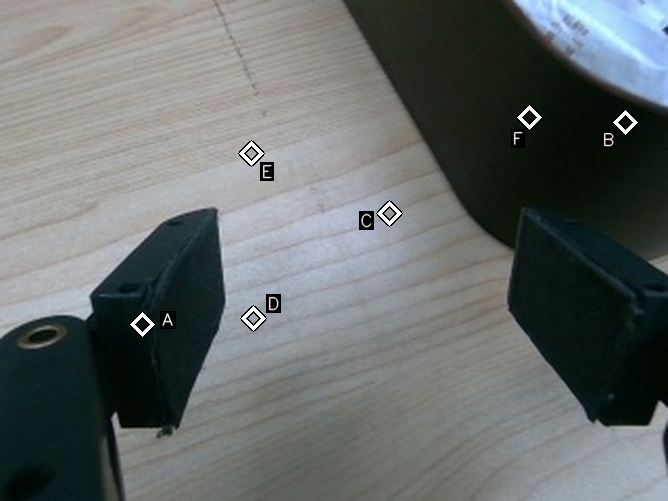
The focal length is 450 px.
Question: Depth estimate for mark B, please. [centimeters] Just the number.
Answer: 8.9

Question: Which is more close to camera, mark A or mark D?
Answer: mark A

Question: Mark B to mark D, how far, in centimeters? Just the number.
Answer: 10.2

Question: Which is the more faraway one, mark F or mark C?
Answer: mark C

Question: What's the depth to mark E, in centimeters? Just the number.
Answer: 15.9

